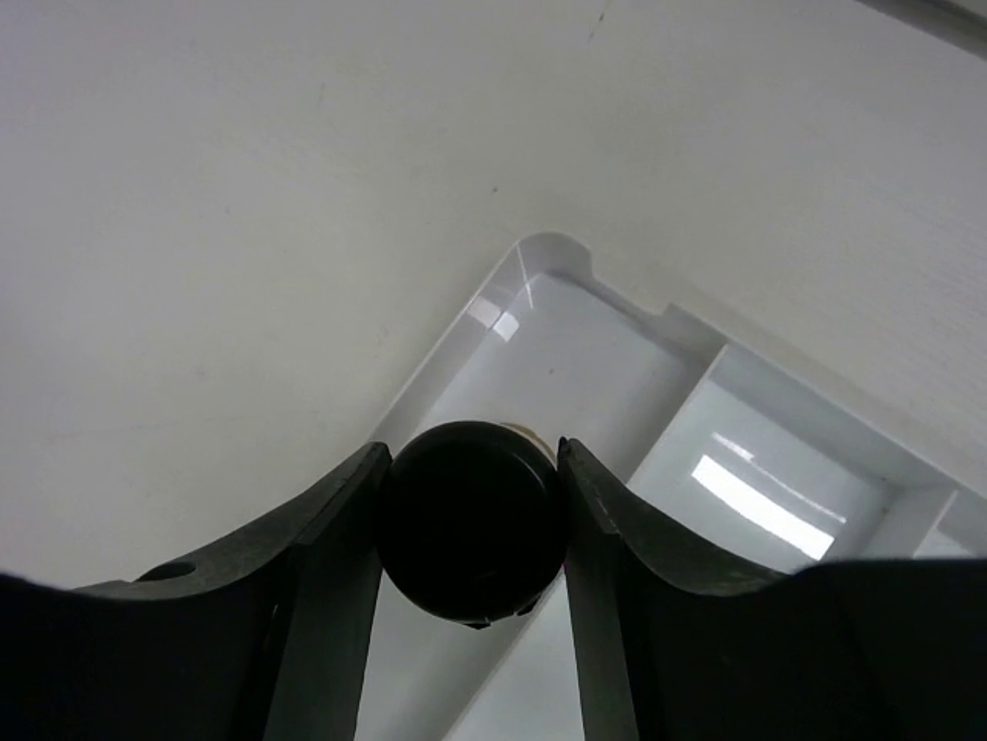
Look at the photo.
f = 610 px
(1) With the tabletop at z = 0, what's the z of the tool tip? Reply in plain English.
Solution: The tips are 9.0 cm up.
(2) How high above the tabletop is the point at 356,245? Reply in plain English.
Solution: It's 0.0 cm up.
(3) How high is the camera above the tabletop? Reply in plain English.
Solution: It's 23.8 cm up.
